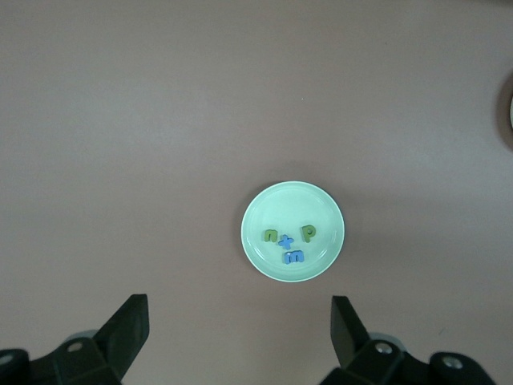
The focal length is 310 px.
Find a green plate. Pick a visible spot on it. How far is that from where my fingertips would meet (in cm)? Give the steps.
Where the fingertips would meet: pixel (239, 313), depth ≈ 16.4 cm
Green plate: pixel (296, 210), depth ≈ 61.7 cm
Ahead = object depth − fingertip depth = 61.7 − 16.4 = 45.3 cm
Right of the fingertips ≈ 8.5 cm
Down from the fingertips ≈ -3.3 cm
Straight-line distance = √(ahead² + right² + down²) = √(45.3² + 8.5² + (-3.3)²) = 46.2 cm
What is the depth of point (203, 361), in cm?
65.8
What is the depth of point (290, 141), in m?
0.604
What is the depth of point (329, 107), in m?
0.597
